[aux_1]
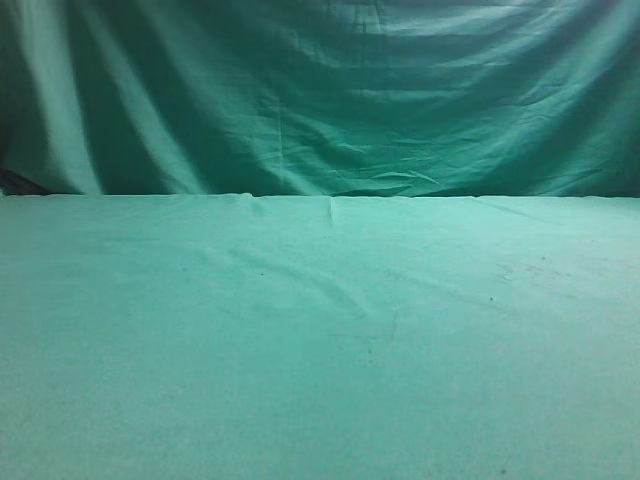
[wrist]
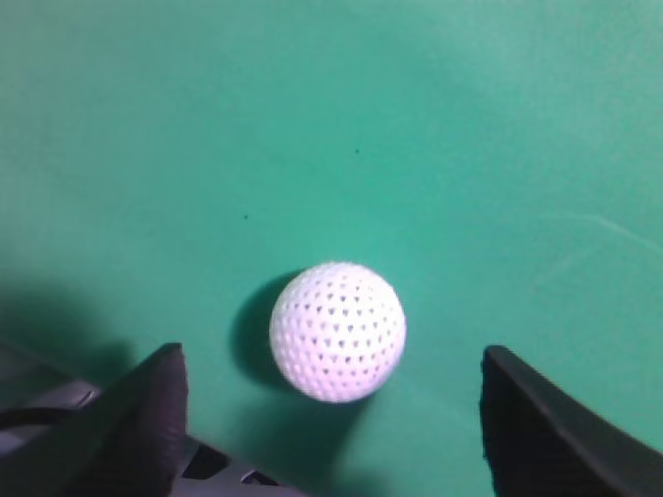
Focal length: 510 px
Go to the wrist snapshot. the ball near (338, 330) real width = 38 millimeters
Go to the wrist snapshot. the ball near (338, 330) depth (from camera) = 135 millimeters
